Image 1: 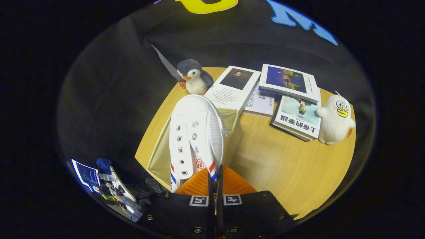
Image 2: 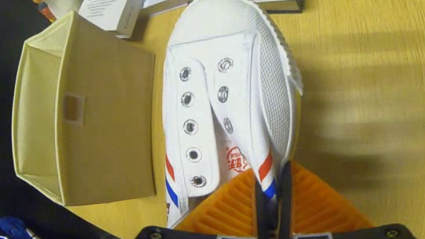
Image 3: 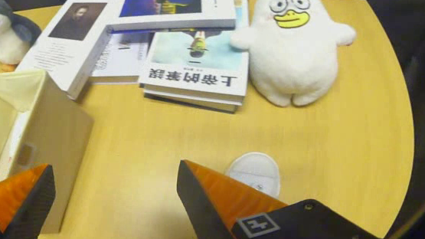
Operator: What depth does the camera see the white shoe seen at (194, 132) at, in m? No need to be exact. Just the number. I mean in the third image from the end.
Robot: 0.13
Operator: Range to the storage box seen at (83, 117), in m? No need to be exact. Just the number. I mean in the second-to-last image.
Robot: 0.31
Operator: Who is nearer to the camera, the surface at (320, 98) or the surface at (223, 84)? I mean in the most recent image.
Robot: surface at (223, 84)
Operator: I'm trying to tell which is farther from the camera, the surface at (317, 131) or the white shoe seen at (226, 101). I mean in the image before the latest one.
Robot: surface at (317, 131)
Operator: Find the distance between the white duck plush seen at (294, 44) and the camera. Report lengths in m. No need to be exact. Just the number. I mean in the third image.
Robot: 0.33
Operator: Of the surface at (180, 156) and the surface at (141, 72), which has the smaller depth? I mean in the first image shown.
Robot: surface at (180, 156)
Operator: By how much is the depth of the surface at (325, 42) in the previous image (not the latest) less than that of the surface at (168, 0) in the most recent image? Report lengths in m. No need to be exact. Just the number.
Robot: 0.13
